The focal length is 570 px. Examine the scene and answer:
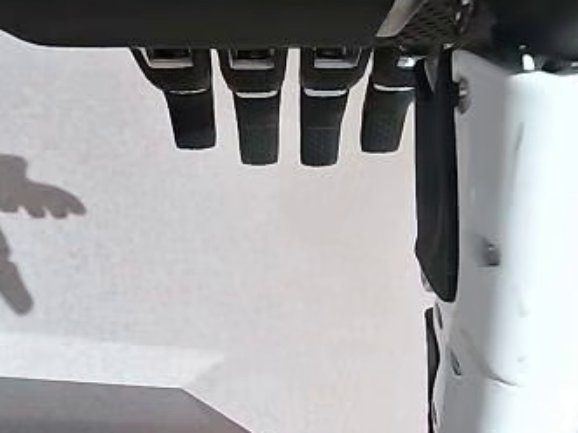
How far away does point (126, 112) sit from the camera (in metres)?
0.693

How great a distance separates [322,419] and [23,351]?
43.2 cm

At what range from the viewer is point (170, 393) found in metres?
0.664

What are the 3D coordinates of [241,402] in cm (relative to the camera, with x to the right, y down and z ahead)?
(-6.2, 24.4, 75.0)

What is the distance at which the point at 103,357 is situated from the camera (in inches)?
25.30

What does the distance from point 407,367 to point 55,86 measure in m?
0.696

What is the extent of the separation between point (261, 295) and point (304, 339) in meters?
0.102

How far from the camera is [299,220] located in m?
0.849

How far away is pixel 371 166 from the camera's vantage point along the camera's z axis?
3.176ft

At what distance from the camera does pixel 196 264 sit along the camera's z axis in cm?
73.1

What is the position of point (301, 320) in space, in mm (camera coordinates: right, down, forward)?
(17, 152, 829)

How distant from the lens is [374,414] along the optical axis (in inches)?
35.41

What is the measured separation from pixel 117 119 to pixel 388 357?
56.9 centimetres

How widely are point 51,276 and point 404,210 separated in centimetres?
61.4

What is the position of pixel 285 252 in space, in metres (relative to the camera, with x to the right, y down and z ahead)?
(-0.006, 0.052, 0.824)

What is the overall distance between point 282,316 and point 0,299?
36.8cm

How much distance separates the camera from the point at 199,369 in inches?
28.25

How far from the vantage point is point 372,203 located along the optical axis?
0.958 m
